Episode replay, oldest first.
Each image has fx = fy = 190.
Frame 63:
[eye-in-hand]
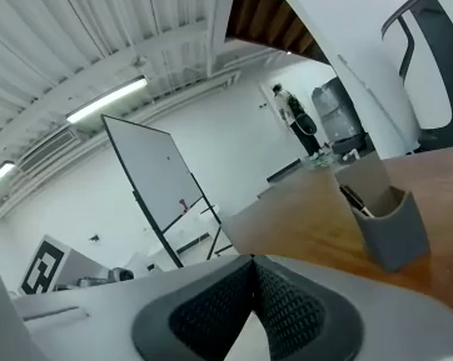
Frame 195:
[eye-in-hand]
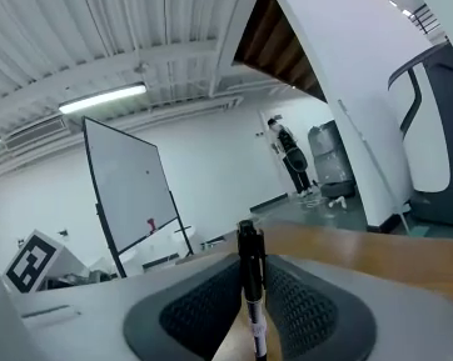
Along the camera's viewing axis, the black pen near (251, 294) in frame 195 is 0.11 m out.
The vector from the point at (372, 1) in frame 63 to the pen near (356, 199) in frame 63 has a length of 2.34 m.
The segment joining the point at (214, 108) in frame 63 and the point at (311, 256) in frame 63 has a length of 3.78 m.
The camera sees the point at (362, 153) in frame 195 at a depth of 1.02 m.
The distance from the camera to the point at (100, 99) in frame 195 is 2.13 m.
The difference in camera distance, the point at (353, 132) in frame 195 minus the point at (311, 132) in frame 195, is -1.49 m.
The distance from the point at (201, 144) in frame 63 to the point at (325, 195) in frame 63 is 3.30 m.
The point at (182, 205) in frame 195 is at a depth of 3.57 m.
